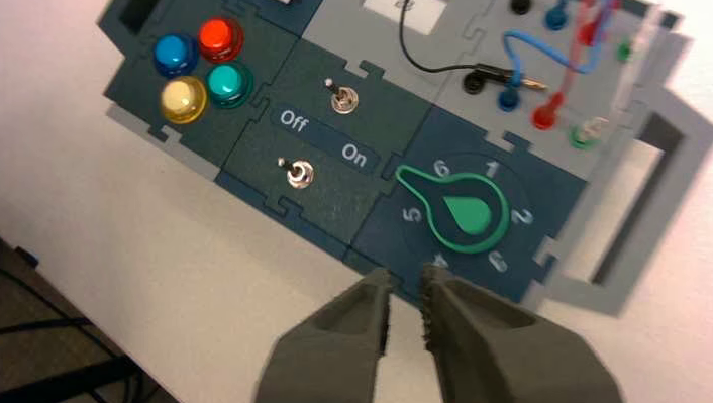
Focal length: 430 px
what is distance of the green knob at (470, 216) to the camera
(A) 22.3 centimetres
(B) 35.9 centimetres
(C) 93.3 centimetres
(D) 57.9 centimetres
A
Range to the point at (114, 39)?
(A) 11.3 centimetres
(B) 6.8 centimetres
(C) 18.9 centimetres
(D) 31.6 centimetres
D
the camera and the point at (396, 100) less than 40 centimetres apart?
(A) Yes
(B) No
A
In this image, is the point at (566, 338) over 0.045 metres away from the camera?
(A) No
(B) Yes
B
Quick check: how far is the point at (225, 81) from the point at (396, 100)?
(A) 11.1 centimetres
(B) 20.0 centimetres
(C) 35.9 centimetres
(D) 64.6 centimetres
A
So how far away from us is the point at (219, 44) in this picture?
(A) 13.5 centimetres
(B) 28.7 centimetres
B
